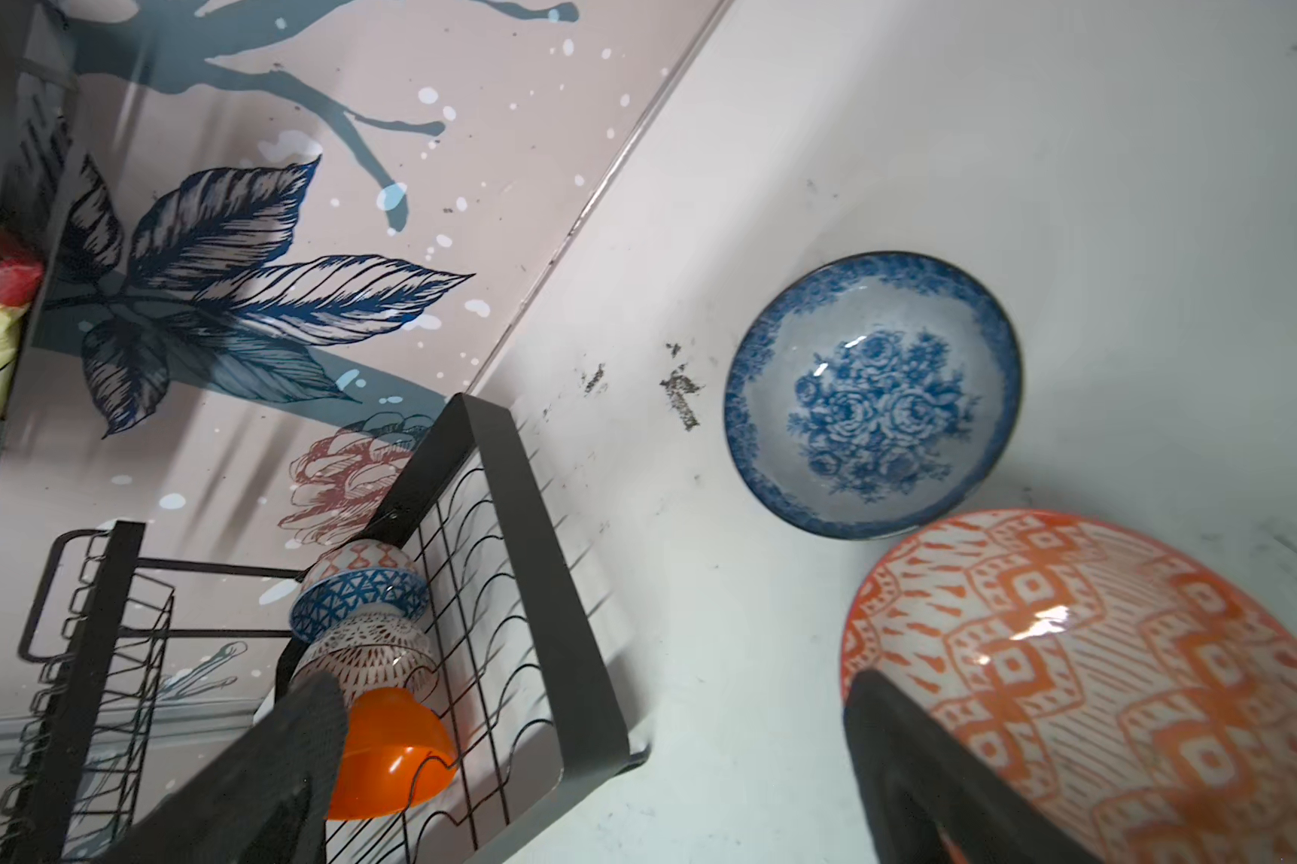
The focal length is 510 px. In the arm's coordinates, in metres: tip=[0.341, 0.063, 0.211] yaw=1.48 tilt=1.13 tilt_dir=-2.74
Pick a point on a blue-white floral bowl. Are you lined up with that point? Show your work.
Blue-white floral bowl: pixel (875, 394)
Going straight down, the gripper lands at: (909, 677)
Gap right in the image ≈ 0.018 m (measured in the arm's xy plane; from this camera angle, the point appears left of the landing spot)
Gap up in the image ≈ 0.118 m
Image right, in the arm's axes = (cos(yaw), sin(yaw)) = (cos(1.48), sin(1.48)) = (0.091, 0.996)
Image up, in the arm's axes = (-sin(yaw), cos(yaw)) = (-0.996, 0.091)
Move = gap right · image right + gap up · image up = 0.018 · (0.091, 0.996) + 0.118 · (-0.996, 0.091) = (-0.116, 0.029) m
New position = tip + move = (0.341, 0.063) + (-0.116, 0.029) = (0.225, 0.092) m
Length of the move = √((-0.116)² + 0.029²) = 0.120 m
Lined up (within 0.02 m)? 0.120 ≥ 0.02, so no
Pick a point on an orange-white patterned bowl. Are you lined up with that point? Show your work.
Orange-white patterned bowl: pixel (1082, 680)
Going straight down, the gripper lands at: (909, 677)
Gap right in the image ≈ 0.058 m
Gap up in the image ≈ -0.002 m
Image right, in the arm's axes = (cos(yaw), sin(yaw)) = (cos(1.48), sin(1.48)) = (0.091, 0.996)
Image up, in the arm's axes = (-sin(yaw), cos(yaw)) = (-0.996, 0.091)
Move = gap right · image right + gap up · image up = 0.058 · (0.091, 0.996) + (-0.002) · (-0.996, 0.091) = (0.007, 0.058) m
New position = tip + move = (0.341, 0.063) + (0.007, 0.058) = (0.348, 0.121) m
Length of the move = √(0.007² + 0.058²) = 0.058 m
Lined up (within 0.02 m)? 0.058 ≥ 0.02, so no
